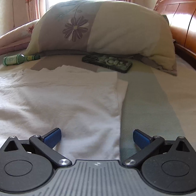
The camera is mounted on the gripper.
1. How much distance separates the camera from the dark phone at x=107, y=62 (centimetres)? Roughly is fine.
34 centimetres
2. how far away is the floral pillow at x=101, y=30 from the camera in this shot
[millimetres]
344 millimetres
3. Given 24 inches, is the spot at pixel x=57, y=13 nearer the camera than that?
Yes
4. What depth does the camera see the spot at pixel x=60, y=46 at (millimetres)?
410 millimetres
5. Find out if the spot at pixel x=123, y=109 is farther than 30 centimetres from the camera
No
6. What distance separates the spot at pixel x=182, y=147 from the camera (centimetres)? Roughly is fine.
7 centimetres
